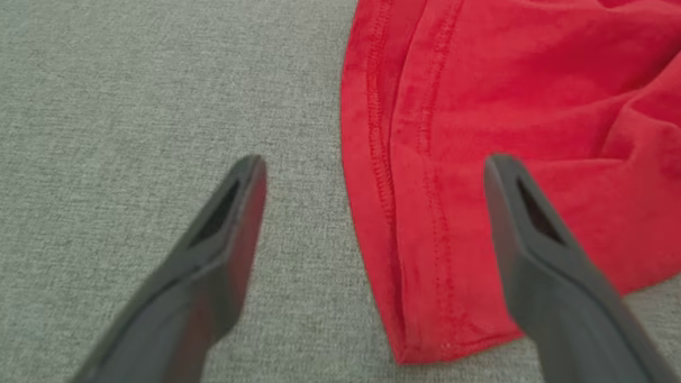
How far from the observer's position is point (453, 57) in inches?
9.55

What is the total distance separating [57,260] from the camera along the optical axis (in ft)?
0.614

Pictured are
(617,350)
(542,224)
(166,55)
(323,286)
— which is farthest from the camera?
(166,55)

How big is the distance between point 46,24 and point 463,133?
0.713 ft

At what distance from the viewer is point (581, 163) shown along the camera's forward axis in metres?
0.194

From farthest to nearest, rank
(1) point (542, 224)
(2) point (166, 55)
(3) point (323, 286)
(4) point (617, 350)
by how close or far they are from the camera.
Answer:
(2) point (166, 55) > (3) point (323, 286) > (1) point (542, 224) > (4) point (617, 350)

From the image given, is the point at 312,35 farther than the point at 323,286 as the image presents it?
Yes

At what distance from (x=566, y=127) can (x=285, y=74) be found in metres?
0.125

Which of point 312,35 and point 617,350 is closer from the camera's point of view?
point 617,350

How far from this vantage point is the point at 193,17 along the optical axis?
285 mm

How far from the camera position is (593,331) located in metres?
0.069

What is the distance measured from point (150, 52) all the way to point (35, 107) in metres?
0.056

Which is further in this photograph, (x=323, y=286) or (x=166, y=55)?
(x=166, y=55)

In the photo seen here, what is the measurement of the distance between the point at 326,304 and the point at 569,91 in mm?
149

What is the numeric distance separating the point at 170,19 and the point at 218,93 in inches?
2.86

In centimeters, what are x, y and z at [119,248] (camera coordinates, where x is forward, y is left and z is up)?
(19.1, 7.4, -1.9)

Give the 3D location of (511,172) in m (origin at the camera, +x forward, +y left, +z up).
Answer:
(0.096, -0.030, 0.003)

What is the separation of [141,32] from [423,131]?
0.155m

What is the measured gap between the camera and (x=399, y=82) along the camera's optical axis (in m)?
0.233

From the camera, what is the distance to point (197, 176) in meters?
0.210

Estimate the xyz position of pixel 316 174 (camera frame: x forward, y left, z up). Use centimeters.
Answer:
(21.3, 1.0, 0.7)

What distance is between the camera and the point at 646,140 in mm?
192

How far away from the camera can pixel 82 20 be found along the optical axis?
28.1 cm
